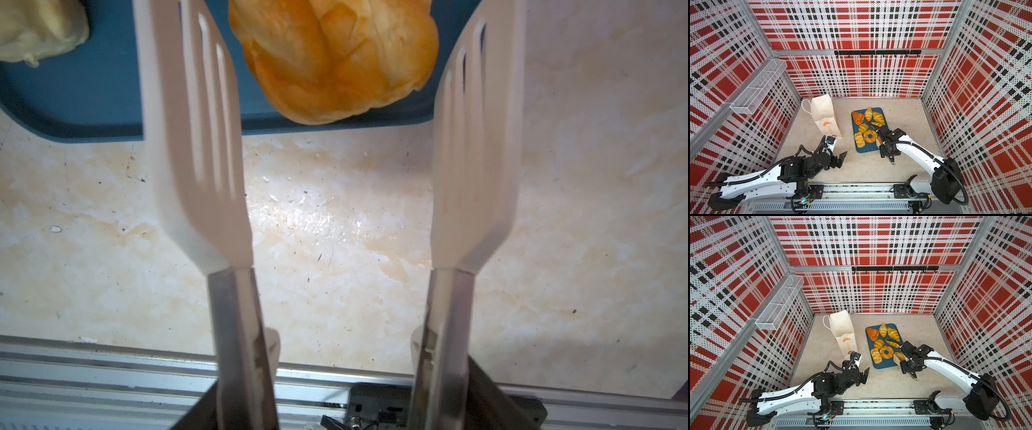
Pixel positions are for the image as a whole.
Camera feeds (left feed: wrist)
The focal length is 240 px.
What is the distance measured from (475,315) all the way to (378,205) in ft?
0.42

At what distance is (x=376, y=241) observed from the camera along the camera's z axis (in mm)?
181

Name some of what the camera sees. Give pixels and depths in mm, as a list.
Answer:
- bun [335,59]: 98 mm

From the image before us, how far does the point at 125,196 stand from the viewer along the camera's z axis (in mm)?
166

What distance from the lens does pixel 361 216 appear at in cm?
17.4

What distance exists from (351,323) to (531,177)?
0.563 feet

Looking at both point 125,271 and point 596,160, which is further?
point 125,271

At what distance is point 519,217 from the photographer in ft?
0.58

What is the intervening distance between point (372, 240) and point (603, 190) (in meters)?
0.17

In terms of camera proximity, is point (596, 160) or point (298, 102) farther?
point (596, 160)

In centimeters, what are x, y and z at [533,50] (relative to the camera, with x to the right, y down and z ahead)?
(10.7, -8.6, 13.9)

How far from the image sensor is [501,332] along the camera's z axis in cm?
21.4

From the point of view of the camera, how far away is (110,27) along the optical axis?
12.9 centimetres

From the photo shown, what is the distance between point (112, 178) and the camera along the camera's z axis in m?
0.16

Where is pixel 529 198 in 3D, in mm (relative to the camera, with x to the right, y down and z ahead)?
(128, -7, 171)

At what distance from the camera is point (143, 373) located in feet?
0.74

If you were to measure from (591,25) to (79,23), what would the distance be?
269 mm

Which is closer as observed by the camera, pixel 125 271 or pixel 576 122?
pixel 576 122
